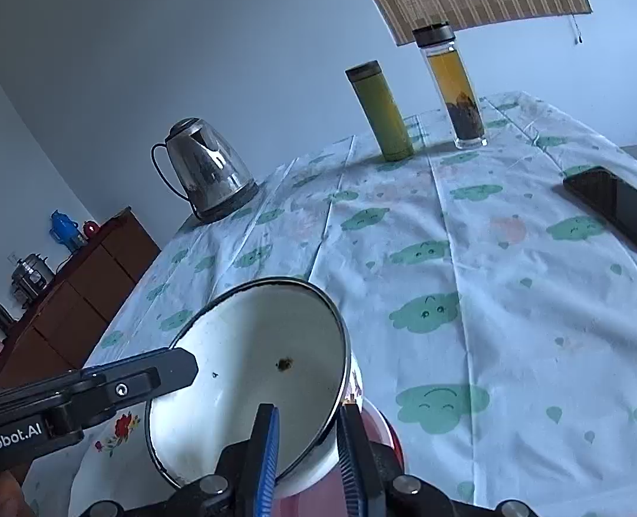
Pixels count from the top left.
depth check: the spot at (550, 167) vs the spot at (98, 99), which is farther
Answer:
the spot at (98, 99)
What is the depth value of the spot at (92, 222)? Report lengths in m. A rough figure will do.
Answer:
2.4 m
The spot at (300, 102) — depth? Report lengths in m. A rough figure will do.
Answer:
1.9 m
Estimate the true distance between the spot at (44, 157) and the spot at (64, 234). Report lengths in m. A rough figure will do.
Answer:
0.7 m
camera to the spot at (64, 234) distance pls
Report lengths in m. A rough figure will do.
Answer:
2.2 m
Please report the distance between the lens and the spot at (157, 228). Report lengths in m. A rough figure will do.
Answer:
2.6 m
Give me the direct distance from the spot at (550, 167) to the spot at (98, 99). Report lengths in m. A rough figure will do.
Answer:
2.6 m
